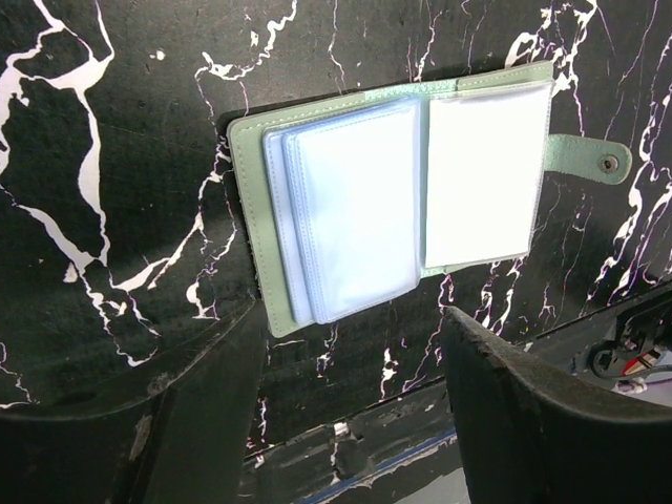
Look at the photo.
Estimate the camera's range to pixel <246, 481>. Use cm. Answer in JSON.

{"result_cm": 27.0}

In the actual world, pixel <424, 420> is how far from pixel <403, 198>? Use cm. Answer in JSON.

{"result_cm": 19.2}

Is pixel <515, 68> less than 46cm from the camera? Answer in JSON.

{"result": true}

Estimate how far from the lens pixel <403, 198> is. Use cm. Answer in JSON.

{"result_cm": 20.9}

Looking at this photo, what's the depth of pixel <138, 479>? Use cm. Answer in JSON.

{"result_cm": 6.6}

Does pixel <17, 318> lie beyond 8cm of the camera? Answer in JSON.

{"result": true}

